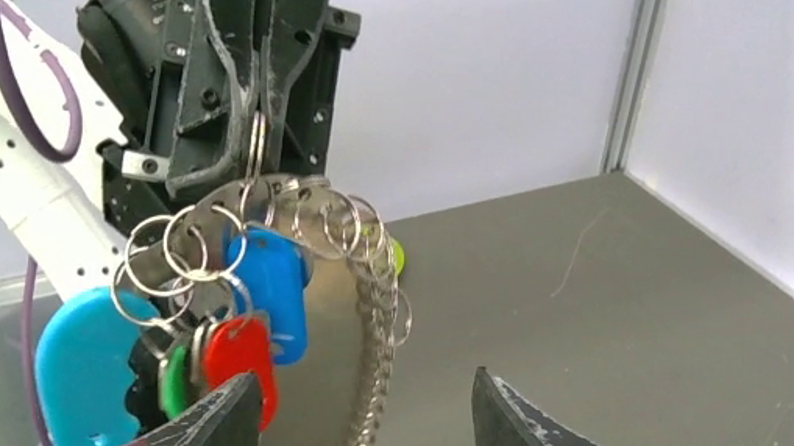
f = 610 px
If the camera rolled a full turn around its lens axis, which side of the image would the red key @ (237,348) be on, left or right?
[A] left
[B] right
[A] left
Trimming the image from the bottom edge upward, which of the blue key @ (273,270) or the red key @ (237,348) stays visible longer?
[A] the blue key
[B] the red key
[A] the blue key
